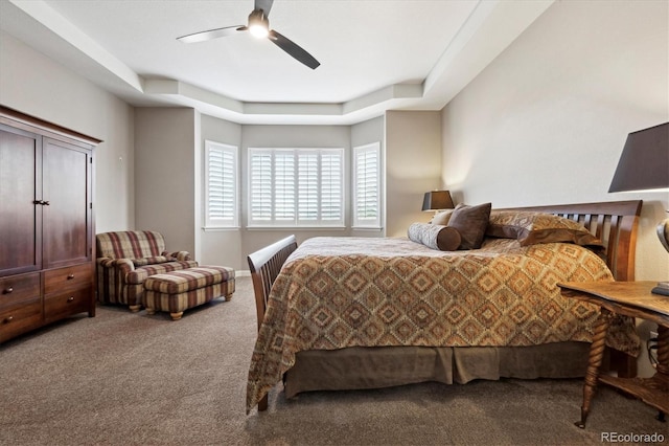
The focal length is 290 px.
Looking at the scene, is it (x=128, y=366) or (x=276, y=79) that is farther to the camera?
(x=276, y=79)

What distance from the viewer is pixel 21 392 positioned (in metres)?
1.73

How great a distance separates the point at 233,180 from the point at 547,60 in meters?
4.55

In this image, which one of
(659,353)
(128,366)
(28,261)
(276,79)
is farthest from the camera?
(276,79)

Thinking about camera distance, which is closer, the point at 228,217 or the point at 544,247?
the point at 544,247

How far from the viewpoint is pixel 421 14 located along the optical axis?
8.97 feet

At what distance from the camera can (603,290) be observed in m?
1.32

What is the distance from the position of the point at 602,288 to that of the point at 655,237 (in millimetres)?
659

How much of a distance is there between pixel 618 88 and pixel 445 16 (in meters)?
1.63

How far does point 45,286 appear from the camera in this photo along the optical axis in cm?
258

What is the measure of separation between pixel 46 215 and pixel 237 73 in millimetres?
2624

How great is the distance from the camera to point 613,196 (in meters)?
1.85

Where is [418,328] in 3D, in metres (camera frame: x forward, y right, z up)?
(1.61, 0.46, -0.58)

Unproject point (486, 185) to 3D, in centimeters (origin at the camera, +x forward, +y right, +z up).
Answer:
(332, 173, 42)

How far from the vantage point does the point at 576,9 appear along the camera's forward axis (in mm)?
2105

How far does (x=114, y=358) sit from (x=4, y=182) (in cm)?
161

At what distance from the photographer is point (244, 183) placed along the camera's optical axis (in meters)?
5.30

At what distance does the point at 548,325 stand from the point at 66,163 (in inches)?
162

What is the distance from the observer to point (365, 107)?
4.53 metres

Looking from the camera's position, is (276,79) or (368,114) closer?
(276,79)

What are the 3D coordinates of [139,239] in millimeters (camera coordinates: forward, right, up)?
(4008, -2683, -223)

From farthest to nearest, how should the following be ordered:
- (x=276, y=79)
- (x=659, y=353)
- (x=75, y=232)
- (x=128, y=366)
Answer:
(x=276, y=79)
(x=75, y=232)
(x=128, y=366)
(x=659, y=353)

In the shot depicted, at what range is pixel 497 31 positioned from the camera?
267 cm
